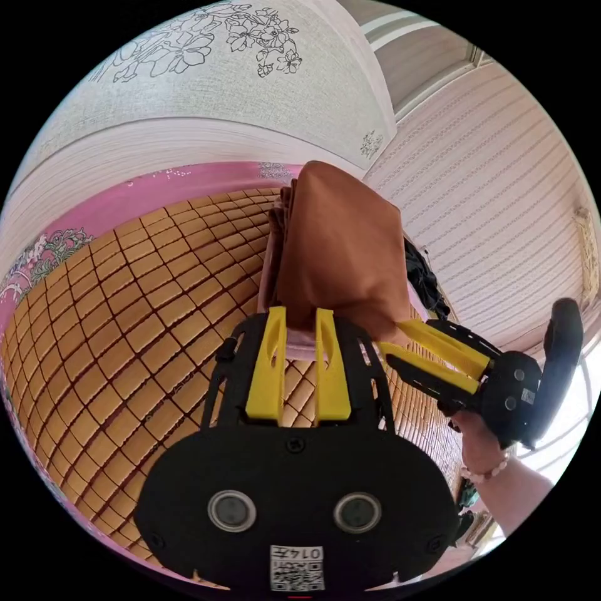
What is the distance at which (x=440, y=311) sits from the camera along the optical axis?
2.449 feet
